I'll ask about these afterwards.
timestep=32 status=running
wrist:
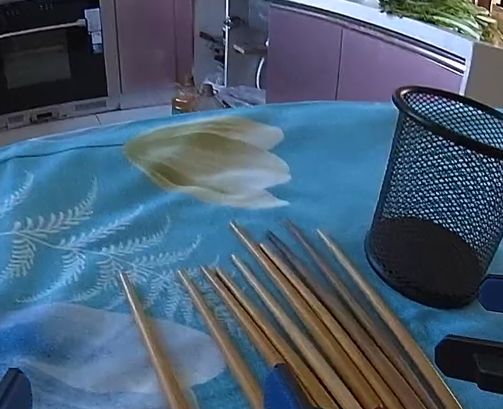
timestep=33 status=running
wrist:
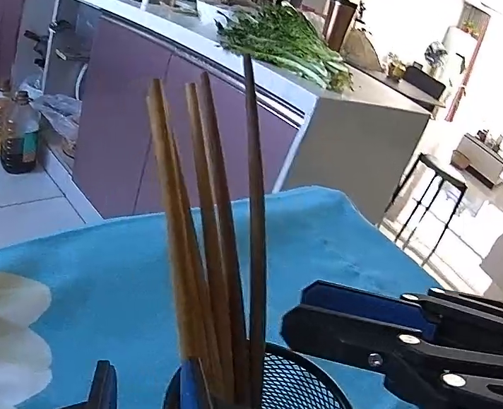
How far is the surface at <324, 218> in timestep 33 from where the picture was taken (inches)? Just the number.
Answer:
20
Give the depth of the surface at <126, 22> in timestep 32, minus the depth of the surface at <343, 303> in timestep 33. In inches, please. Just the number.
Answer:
78
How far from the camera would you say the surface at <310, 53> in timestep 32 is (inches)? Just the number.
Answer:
49
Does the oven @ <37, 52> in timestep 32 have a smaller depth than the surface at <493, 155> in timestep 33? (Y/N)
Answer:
Y
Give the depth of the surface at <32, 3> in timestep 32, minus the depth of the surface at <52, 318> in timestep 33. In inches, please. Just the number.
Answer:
64
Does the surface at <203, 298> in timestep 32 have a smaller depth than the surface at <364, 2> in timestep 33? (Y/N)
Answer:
Y
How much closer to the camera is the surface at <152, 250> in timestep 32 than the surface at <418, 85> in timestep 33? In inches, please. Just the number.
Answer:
92
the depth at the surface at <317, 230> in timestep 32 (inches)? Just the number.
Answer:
11
